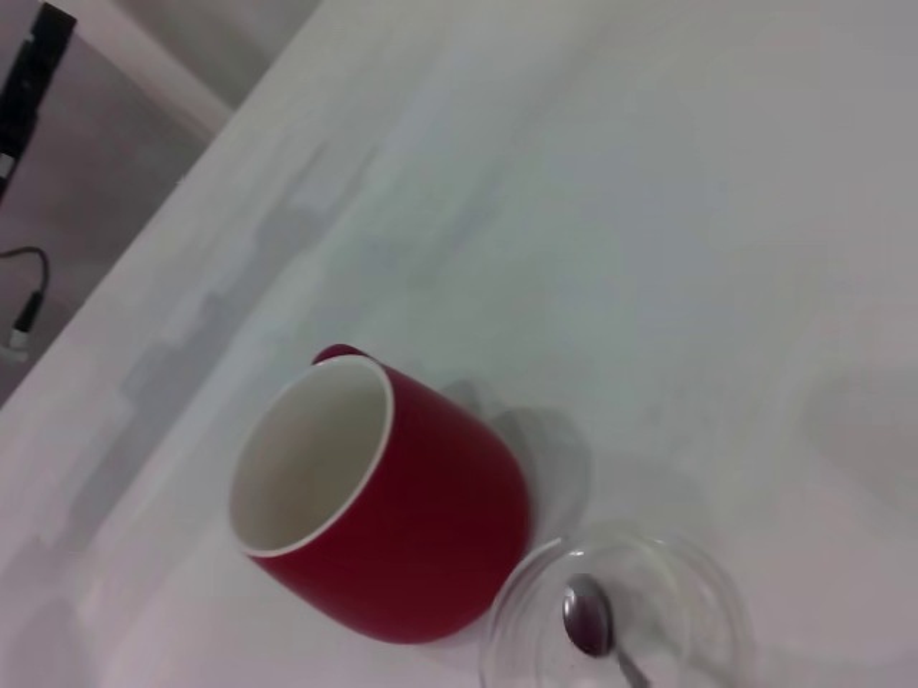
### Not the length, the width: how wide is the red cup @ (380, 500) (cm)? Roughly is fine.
10 centimetres.

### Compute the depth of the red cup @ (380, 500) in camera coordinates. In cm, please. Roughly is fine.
27 centimetres.

